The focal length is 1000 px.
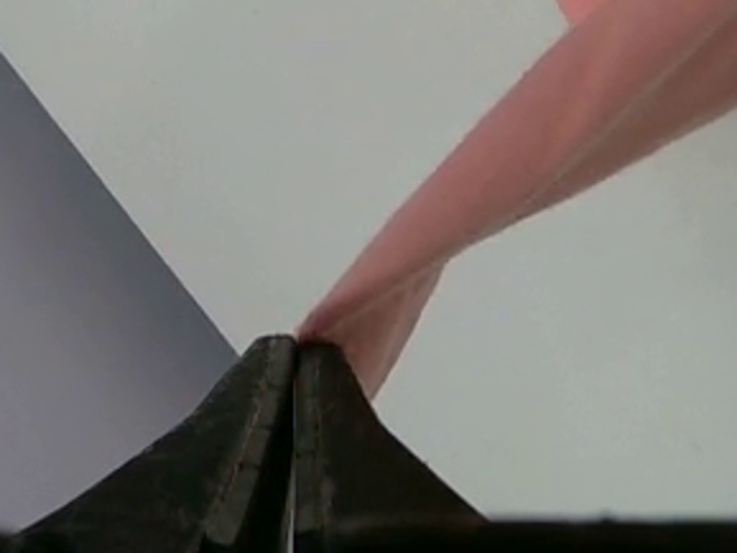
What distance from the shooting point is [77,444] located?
448 millimetres

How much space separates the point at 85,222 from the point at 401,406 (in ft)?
0.599

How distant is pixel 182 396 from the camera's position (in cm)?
48.1

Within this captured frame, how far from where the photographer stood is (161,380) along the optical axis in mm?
477

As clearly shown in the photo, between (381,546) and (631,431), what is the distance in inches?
11.83

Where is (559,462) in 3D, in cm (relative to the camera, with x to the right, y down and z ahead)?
(6.6, 6.4, 34.9)

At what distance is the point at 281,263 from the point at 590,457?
0.135 metres

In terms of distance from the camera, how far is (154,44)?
1.199 ft

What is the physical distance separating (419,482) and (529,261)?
0.225m

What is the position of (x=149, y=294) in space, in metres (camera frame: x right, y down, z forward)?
(-0.103, 0.008, 0.464)

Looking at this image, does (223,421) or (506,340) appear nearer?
(223,421)

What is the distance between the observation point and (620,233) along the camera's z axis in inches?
11.16

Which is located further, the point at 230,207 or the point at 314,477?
the point at 230,207

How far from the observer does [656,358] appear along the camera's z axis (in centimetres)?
29.9

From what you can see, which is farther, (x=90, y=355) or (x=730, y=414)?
(x=90, y=355)

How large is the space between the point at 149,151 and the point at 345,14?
5.19 inches

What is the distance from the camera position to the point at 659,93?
0.795ft

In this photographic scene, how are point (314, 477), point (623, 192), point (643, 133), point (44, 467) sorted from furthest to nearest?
point (44, 467), point (623, 192), point (643, 133), point (314, 477)

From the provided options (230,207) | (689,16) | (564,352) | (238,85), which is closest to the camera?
(689,16)

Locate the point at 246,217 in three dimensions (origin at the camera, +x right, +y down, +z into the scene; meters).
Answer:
(-0.048, -0.023, 0.386)

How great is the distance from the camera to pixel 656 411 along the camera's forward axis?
310 millimetres

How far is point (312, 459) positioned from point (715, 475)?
24.4 cm

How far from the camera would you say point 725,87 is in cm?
24.1
